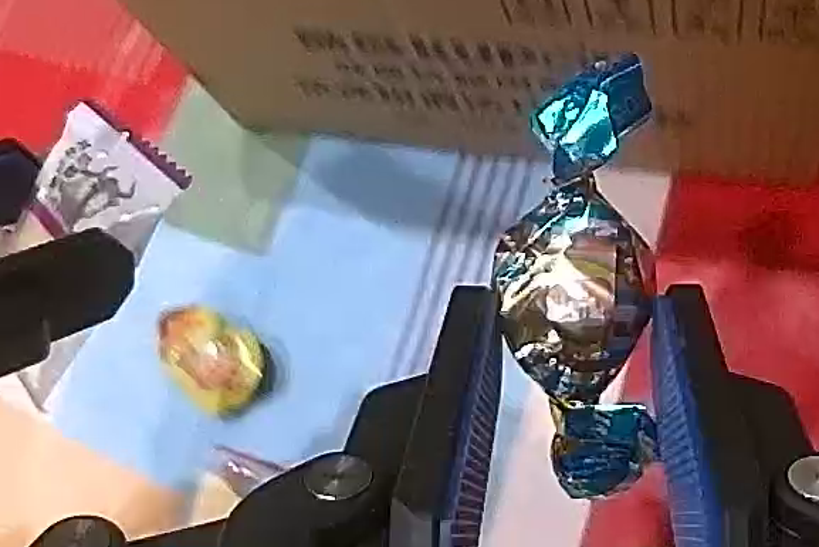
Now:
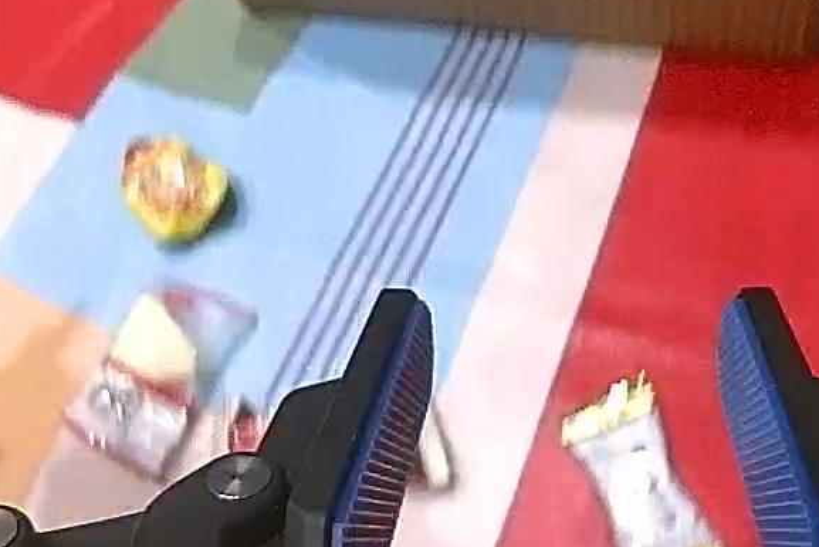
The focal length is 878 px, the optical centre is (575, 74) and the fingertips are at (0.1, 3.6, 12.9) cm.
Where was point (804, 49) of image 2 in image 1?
[818, 168]
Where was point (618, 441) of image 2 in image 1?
out of view
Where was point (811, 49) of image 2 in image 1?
out of view
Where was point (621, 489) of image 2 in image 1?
out of view
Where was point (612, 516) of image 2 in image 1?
out of view
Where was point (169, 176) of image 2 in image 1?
[205, 353]
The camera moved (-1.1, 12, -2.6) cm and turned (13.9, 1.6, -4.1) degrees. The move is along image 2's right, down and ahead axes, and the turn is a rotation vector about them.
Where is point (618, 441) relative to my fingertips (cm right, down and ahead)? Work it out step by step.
Match in image 1: out of view, so can't triangulate
Depth ~ 21.6 cm
Right of the camera ~ 1.1 cm
Down from the camera ~ 9.6 cm
From the fingertips = (right, down, depth) - fingertips = (1.1, 9.6, 21.6) - (0.1, 3.6, 12.9) = (1.0, 6.0, 8.7) cm
Would closing now pinch that exact spot? no
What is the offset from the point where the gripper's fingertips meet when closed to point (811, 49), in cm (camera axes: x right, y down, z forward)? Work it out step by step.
Match in image 1: out of view, so can't triangulate
Depth ~ 30.8 cm
Right of the camera ~ 8.5 cm
Down from the camera ~ -0.9 cm
From the fingertips = (right, down, depth) - fingertips = (8.5, -0.9, 30.8) - (0.1, 3.6, 12.9) = (8.4, -4.5, 17.9) cm
Would closing now pinch that exact spot? no
